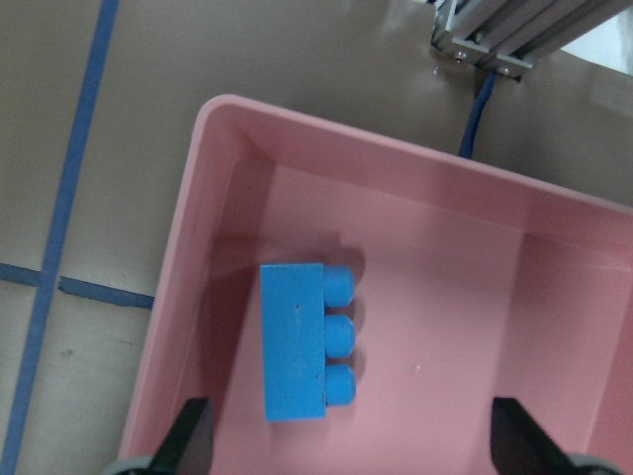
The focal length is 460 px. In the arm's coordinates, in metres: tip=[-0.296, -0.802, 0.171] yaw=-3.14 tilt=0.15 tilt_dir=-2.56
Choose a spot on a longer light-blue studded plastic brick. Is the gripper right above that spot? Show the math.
Longer light-blue studded plastic brick: pixel (302, 335)
Going straight down, the gripper lands at: (314, 327)
Error right in the image ≈ -0.007 m
Error up in the image ≈ -0.005 m
Image right, in the arm's axes = (cos(yaw), sin(yaw)) = (cos(-3.14), sin(-3.14)) = (-1.000, -0.002)
Image up, in the arm's axes = (-sin(yaw), cos(yaw)) = (0.002, -1.000)
Move = error right × image right + error up × image up = -0.007 × (-1.000, -0.002) + (-0.005) × (0.002, -1.000) = (0.007, 0.005) m
New position = tip + move = (-0.296, -0.802) + (0.007, 0.005) = (-0.289, -0.797) m
Distance to move = √(0.007² + 0.005²) = 0.009 m
Lined up (within 0.02 m)? 0.009 < 0.02, so yes
